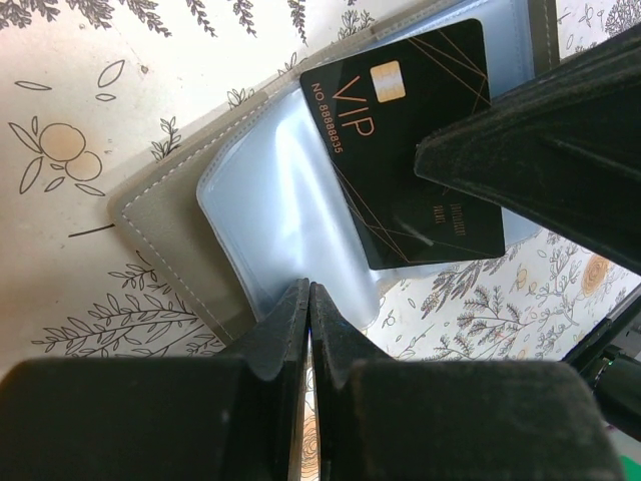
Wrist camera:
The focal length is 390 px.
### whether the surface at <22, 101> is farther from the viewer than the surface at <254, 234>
no

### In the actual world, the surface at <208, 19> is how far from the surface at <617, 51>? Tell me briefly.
Close to 10.8 cm.

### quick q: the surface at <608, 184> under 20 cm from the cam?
yes

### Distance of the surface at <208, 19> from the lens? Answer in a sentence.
The depth is 11.1 cm.

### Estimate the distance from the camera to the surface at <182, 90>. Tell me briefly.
Looks like 11.3 cm.

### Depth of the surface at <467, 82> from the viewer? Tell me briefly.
11.3 cm.

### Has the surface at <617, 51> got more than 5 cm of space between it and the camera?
yes

